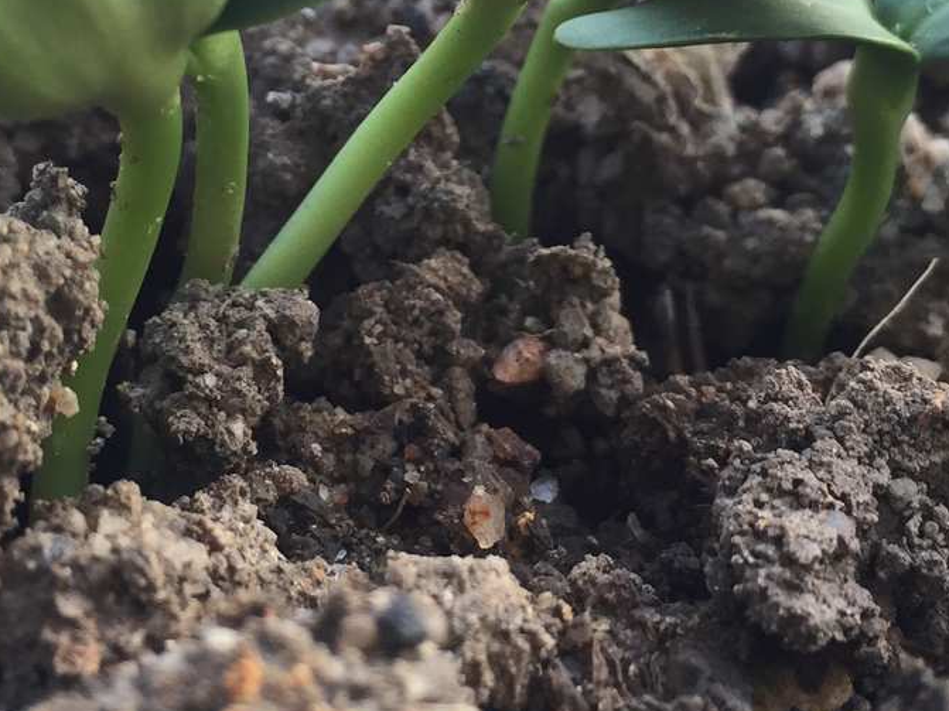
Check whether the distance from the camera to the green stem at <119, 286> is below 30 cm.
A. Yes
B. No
A. Yes
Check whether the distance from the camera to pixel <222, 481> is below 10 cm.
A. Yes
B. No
B. No
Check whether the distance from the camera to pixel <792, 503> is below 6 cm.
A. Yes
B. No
B. No
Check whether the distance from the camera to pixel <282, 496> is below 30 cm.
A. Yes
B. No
A. Yes
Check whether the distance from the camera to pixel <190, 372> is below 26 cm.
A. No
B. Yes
B. Yes
